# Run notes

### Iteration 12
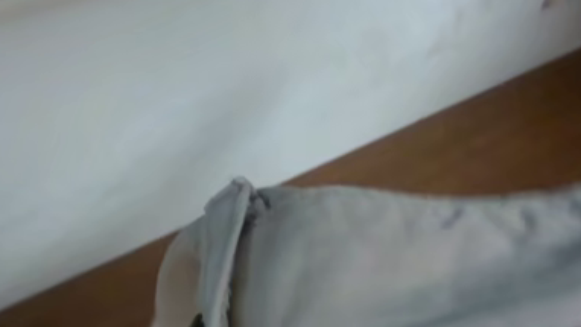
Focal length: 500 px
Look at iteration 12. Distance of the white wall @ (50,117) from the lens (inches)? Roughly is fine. 19 inches

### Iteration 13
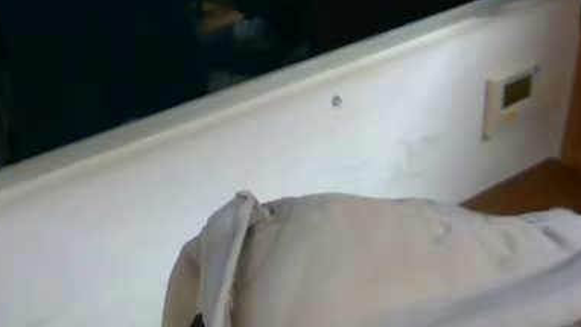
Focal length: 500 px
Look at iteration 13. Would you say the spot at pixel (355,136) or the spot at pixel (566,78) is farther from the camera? The spot at pixel (566,78)
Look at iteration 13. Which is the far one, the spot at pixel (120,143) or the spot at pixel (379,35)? The spot at pixel (379,35)
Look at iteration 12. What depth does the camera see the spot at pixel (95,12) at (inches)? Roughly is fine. 17 inches
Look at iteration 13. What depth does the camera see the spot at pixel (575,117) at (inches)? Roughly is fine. 45 inches
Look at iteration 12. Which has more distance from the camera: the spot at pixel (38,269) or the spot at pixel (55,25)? The spot at pixel (38,269)
